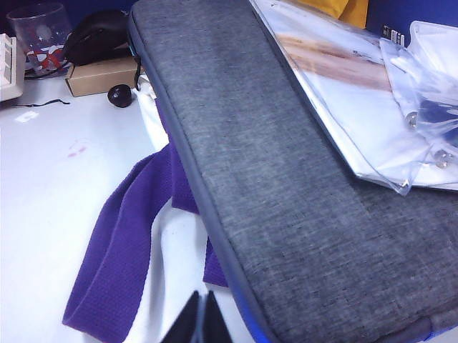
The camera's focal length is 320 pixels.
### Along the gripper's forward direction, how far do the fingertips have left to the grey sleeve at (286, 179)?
9.2 centimetres

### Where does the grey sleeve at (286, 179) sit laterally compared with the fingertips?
3.7 centimetres to the right

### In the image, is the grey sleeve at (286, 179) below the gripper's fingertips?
no

